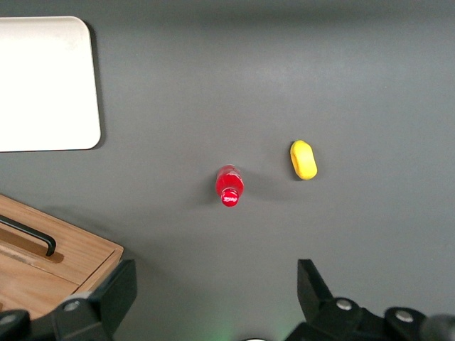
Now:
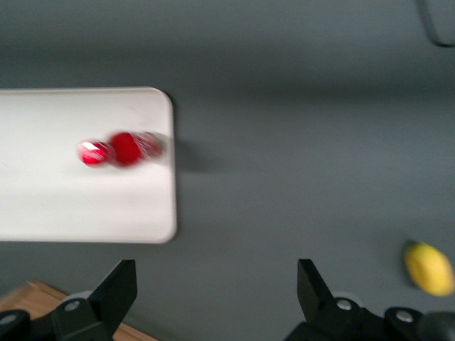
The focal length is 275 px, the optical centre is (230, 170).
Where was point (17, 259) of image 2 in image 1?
out of view
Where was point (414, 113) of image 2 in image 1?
[289, 35]
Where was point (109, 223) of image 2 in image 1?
[46, 135]
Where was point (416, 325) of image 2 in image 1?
on the gripper
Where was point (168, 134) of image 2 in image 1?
[89, 57]
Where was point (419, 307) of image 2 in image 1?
[304, 196]
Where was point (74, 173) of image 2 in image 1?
[11, 93]
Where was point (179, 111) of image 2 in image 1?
[97, 37]
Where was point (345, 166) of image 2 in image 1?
[236, 80]
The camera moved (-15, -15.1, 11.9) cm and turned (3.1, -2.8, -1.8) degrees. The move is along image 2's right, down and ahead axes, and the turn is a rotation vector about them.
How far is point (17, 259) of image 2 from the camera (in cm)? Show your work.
Match in image 1: out of view, so can't triangulate
Estimated depth ~ 50.6 cm
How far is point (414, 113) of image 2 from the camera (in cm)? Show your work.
Match in image 1: (289, 35)
Lens distortion: small
Corrected for the turn = (289, 35) rotated by (-3.1, 2.8, 1.8) degrees = (306, 54)
Disparity in x = 306 - 414 = -108 px
Pixels from centre = 306 - 230 = 76 px
Depth = (focal length * move right - pixels from centre * move ahead) / disparity = (275 * (-15) - 76 * 11.9) / (-108) = (-4125 - 904.4) / (-108) = -5029.4 / (-108) = 46.6 cm
